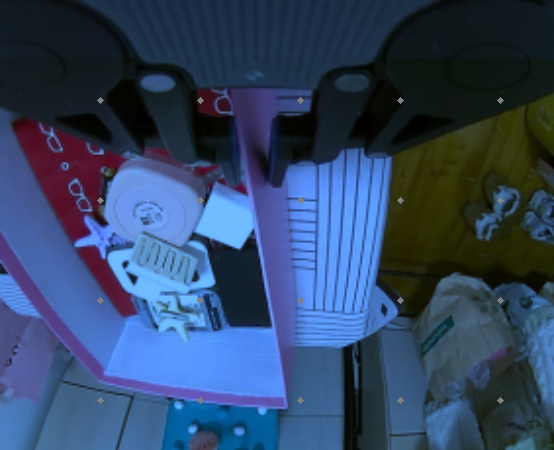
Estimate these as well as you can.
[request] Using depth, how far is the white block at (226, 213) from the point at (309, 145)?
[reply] 15.3 centimeters.
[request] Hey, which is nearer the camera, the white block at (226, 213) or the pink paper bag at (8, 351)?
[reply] The white block.
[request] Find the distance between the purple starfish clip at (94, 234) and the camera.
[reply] 25.8 centimeters.
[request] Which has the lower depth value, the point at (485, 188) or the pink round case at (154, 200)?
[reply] The pink round case at (154, 200).
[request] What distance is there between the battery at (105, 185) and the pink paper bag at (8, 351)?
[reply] 89.6 centimeters.
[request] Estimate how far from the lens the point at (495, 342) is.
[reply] 74.4 centimeters.
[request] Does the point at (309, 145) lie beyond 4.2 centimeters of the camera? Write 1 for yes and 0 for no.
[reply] 1
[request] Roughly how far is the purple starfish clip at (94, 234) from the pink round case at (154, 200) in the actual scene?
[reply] 8.0 centimeters.
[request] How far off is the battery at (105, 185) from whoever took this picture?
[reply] 23.4 centimeters.
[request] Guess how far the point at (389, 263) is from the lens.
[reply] 116.1 centimeters.
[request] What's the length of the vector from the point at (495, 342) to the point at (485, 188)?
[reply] 48.4 centimeters.
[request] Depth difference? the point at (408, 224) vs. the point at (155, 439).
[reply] 22.3 centimeters.
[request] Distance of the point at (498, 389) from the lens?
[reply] 92.0 centimeters.
